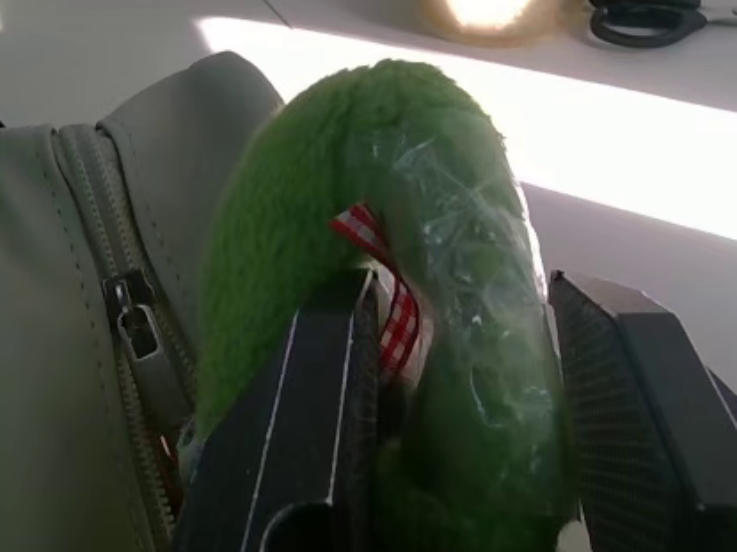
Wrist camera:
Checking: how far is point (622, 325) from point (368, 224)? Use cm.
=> 3.5
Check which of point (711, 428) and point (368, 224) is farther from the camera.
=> point (368, 224)
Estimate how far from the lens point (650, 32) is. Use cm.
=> 39.0
